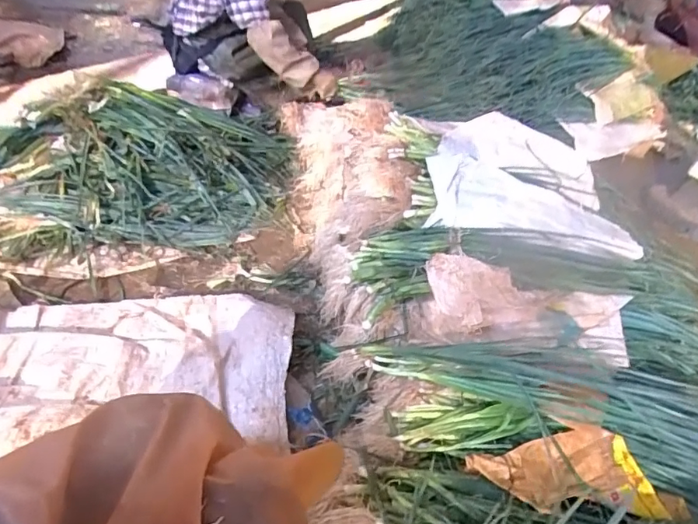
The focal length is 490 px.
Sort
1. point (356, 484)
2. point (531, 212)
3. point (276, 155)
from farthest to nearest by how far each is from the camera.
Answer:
point (276, 155) → point (531, 212) → point (356, 484)

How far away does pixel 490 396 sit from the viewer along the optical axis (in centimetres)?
89.8

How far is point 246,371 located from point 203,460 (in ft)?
1.71

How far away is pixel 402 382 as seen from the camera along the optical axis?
92.8cm

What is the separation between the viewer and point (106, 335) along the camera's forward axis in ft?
3.46

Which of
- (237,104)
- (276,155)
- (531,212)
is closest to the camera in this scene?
(531,212)

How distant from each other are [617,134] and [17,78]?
2.77 meters

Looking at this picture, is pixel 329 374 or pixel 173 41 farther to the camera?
pixel 173 41

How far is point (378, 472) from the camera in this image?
2.600 feet

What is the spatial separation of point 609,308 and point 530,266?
0.601ft

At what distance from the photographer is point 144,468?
1.574 feet

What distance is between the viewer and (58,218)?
1.23 metres

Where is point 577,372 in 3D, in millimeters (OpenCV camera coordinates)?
(418, 203, 897)

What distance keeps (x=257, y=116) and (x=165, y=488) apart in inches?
72.10

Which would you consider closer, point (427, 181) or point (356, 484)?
point (356, 484)

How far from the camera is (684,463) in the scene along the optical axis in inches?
34.02

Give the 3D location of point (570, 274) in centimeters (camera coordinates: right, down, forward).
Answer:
(49.6, 2.7, 109.4)

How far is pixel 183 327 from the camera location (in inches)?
43.73

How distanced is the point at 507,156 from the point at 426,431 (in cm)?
79.2

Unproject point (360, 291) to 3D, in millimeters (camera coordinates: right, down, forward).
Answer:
(25, 65, 1067)

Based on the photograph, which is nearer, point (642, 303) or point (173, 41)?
point (642, 303)

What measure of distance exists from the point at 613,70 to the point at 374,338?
215.1cm

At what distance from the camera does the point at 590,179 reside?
1.47 metres
